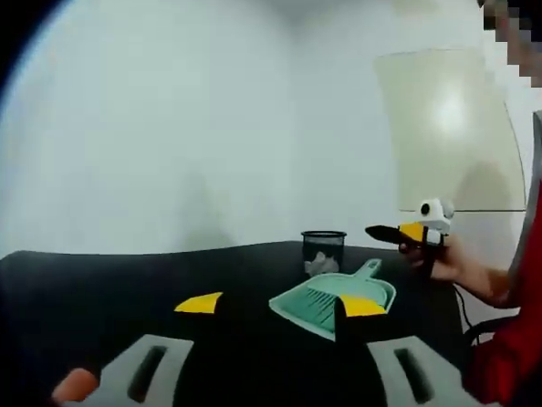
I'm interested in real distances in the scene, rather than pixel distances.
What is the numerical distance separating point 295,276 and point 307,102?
91.7cm

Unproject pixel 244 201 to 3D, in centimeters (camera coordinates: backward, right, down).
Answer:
(-78.7, -10.7, -0.9)

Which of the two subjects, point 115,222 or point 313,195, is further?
point 313,195

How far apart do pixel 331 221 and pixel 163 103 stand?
32.39 inches

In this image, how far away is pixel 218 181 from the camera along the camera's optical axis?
2.282 ft

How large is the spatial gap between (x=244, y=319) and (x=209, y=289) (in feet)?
0.36

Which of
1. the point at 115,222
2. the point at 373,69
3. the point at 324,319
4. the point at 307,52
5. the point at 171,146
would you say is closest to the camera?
the point at 324,319

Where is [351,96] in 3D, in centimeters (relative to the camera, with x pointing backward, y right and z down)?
(-77.6, 38.6, -52.5)

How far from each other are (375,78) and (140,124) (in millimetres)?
993

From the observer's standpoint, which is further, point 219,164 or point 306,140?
point 306,140

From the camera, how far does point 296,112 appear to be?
98.3cm

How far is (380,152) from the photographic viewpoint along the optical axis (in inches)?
27.22

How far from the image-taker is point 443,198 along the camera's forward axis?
19.42 inches

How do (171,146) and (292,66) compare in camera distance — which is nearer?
(171,146)

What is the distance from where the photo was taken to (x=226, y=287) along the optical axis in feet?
0.99

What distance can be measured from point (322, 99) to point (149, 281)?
3.387 ft

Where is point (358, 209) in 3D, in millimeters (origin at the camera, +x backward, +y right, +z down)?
(-754, 366, 24)

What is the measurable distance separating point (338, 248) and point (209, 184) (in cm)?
49.9

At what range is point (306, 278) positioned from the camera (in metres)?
0.36

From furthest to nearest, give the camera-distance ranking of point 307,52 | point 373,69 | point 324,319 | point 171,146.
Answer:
1. point 307,52
2. point 373,69
3. point 171,146
4. point 324,319

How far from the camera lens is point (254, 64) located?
78.7 centimetres

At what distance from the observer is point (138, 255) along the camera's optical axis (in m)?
0.44

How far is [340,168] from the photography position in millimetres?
816
